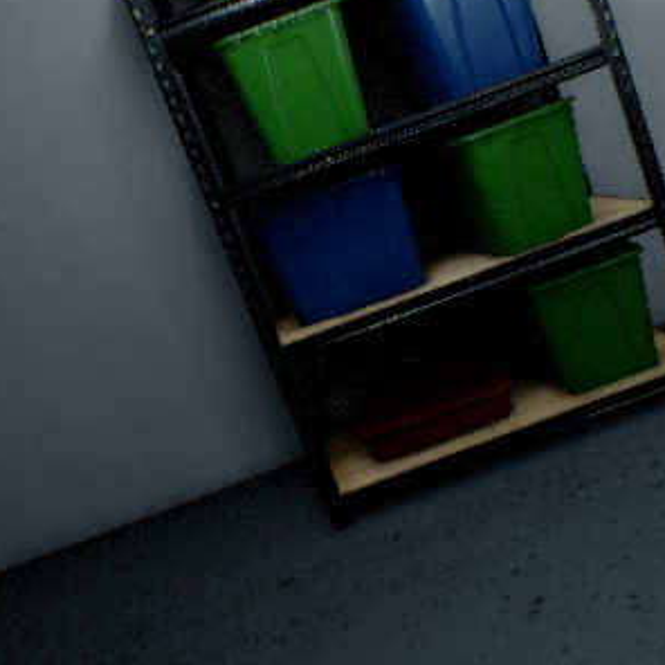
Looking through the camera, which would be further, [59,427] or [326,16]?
[59,427]

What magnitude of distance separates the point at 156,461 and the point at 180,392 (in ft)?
0.93

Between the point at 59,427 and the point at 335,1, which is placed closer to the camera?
the point at 335,1

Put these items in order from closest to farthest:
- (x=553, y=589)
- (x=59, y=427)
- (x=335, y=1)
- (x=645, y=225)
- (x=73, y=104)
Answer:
(x=553, y=589) → (x=335, y=1) → (x=645, y=225) → (x=73, y=104) → (x=59, y=427)

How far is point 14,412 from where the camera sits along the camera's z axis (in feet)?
8.81

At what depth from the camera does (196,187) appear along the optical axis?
2.52 meters

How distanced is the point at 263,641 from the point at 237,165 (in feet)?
4.97

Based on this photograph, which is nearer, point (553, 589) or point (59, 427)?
point (553, 589)

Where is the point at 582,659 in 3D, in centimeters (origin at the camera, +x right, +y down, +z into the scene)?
(45, 58, 138)

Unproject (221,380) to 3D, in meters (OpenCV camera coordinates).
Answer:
(-0.41, 0.16, 2.69)

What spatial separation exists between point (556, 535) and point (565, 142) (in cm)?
104

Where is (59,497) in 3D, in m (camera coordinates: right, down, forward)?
(-1.02, 0.60, 2.77)

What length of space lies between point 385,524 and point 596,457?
1.99ft

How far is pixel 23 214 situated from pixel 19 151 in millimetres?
222

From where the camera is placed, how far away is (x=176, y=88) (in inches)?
73.0

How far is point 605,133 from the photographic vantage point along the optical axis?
2525mm

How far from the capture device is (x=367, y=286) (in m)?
2.10

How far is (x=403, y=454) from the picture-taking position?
2.22 m

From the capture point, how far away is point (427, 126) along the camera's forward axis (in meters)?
1.90

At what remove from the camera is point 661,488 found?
1760 millimetres

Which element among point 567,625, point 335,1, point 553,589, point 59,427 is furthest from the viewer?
point 59,427

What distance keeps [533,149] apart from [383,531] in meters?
1.14

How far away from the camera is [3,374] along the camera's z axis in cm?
265
